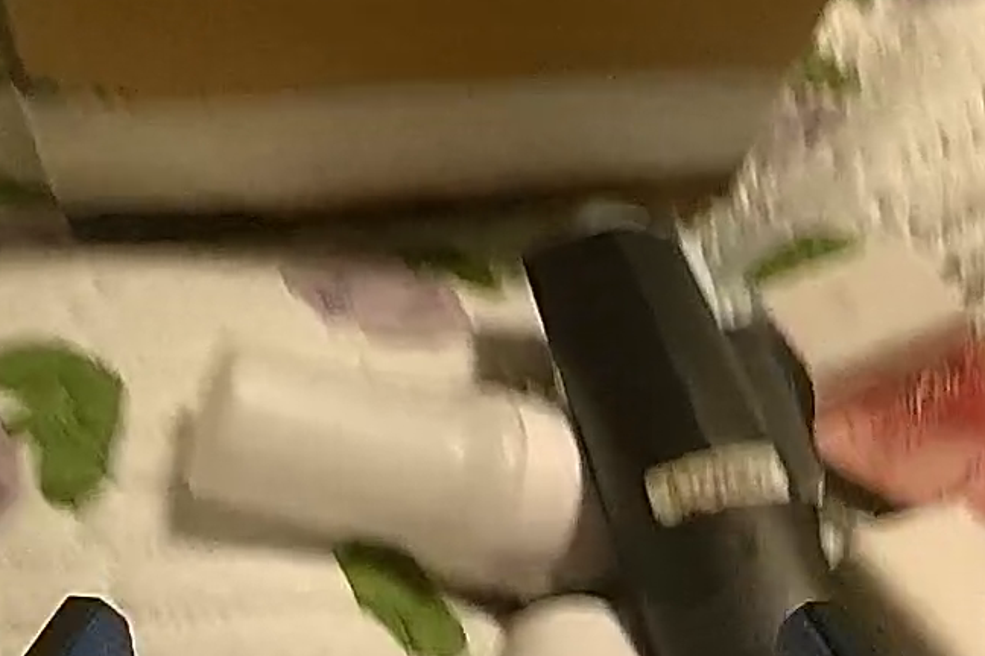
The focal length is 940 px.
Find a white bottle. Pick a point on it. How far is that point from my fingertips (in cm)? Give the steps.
Where the fingertips would meet: pixel (451, 605), depth ≈ 13.1 cm
White bottle: pixel (458, 476), depth ≈ 18.3 cm
Forward = object depth − fingertip depth = 18.3 − 13.1 = 5.2 cm
Right of the fingertips ≈ 0.1 cm
Down from the fingertips ≈ -1.2 cm
Distance = √(forward² + right² + down²) = √(5.2² + 0.1² + (-1.2)²) = 5.3 cm
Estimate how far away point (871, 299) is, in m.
0.237
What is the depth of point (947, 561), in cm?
16.9
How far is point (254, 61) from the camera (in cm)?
20.7
